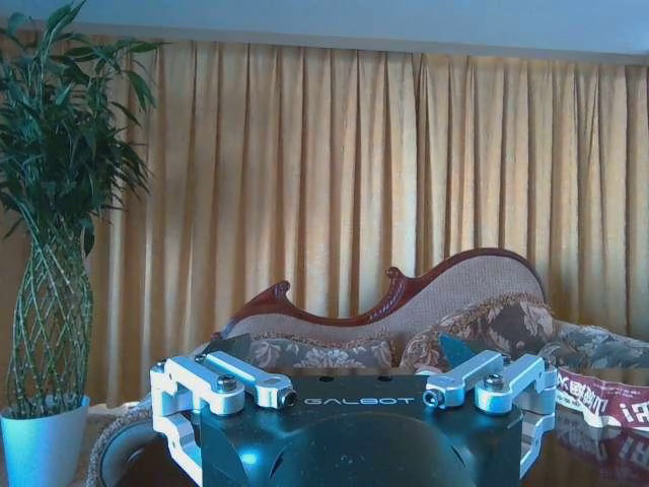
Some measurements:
From where the picture was taken, the spot at pixel (x=399, y=163) is about 257 centimeters away.
From where the picture was taken, the spot at pixel (x=122, y=263) is about 243 centimeters away.
From where the picture was taken, the spot at pixel (x=115, y=263) is about 243 centimeters away.
From where the picture was taken, the spot at pixel (x=539, y=38) is about 229 centimeters away.
From where the picture was taken, the spot at pixel (x=588, y=344) is about 161 centimeters away.
